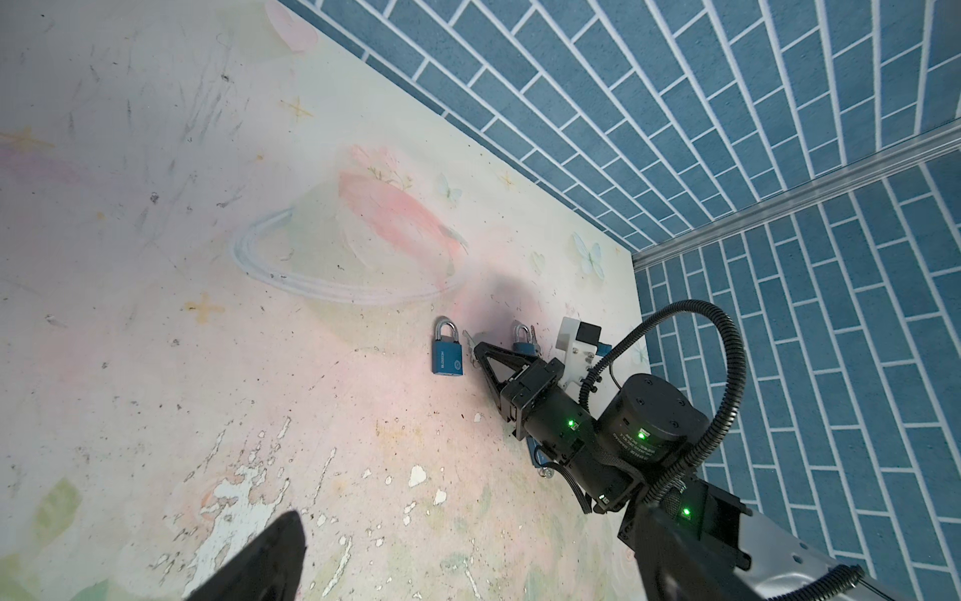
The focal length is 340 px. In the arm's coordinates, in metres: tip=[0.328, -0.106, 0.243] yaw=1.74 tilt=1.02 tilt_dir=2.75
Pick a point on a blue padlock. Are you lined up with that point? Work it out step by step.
Blue padlock: at (446, 354)
Where the gripper would land if it went straight down: (263, 483)
Offset right in the image ~ 0.159 m
Offset up in the image ~ 0.119 m
Image right, in the arm's axes = (cos(yaw), sin(yaw)) = (cos(1.74), sin(1.74)) = (-0.168, 0.986)
Image up, in the arm's axes = (-sin(yaw), cos(yaw)) = (-0.986, -0.168)
Move = offset right * image right + offset up * image up = 0.159 * (-0.168, 0.986) + 0.119 * (-0.986, -0.168) = (-0.144, 0.137) m
New position = tip + move = (0.328, -0.106) + (-0.144, 0.137) = (0.184, 0.031) m
Length of the move = sqrt((-0.144)**2 + 0.137**2) = 0.199 m
Lined up (within 0.02 m)? 0.199 >= 0.02, so no
